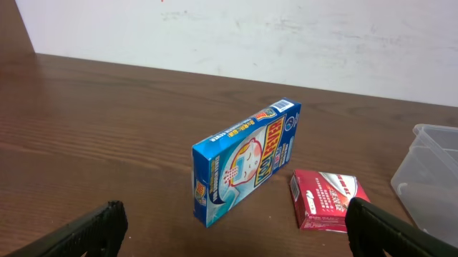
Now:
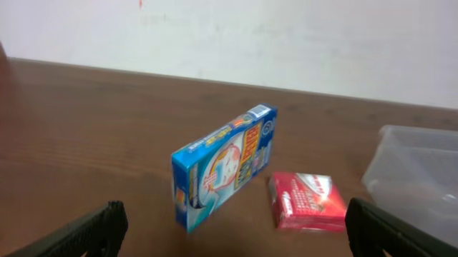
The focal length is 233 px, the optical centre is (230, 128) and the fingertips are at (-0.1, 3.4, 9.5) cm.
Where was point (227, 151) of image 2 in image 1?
[248, 145]
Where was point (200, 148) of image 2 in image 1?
[221, 141]
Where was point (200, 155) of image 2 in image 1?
[222, 148]
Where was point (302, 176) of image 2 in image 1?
[325, 175]
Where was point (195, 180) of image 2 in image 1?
[216, 173]
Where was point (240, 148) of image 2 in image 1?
[262, 144]
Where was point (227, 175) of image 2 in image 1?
[247, 171]
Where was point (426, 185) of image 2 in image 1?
out of view
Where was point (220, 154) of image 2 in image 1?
[242, 148]
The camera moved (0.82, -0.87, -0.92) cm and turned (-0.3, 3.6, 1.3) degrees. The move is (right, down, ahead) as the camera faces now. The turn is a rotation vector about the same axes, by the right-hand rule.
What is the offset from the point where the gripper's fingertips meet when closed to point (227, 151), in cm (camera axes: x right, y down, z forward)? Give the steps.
Same point in image 1: (248, 145)
Lens distortion: small
Without the rotation = (248, 145) rotated by (0.3, -3.6, -1.3) degrees = (234, 143)
Shift in y = 143 - 151 = -8 px, too small to triangulate
Depth ~ 26.4 cm
Right of the camera = (x - centre x) * depth / focal length = (227 - 230) * 26.4 / 233 = -0.3 cm
Down from the camera = (y - centre y) * depth / focal length = (151 - 128) * 26.4 / 233 = 2.6 cm
From the fingertips = (right, down, depth) - fingertips = (-0.3, 2.6, 26.4) - (-0.1, 3.4, 9.5) = (-0.2, -0.8, 16.9) cm
If I closed now, would that point be between the fingertips? no
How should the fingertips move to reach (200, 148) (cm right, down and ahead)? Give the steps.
Same point in image 1: (221, 141)
Lens distortion: small
Without the rotation = (221, 141) rotated by (0.3, -3.6, -1.3) degrees = (207, 140)
Shift in y = 140 - 148 = -8 px, too small to triangulate
Depth ~ 23.3 cm
Right of the camera = (x - centre x) * depth / focal length = (200 - 230) * 23.3 / 233 = -3.0 cm
Down from the camera = (y - centre y) * depth / focal length = (148 - 128) * 23.3 / 233 = 2.0 cm
From the fingertips = (right, down, depth) - fingertips = (-3.0, 2.0, 23.3) - (-0.1, 3.4, 9.5) = (-2.9, -1.4, 13.8) cm
If I closed now, would that point be between the fingertips? no
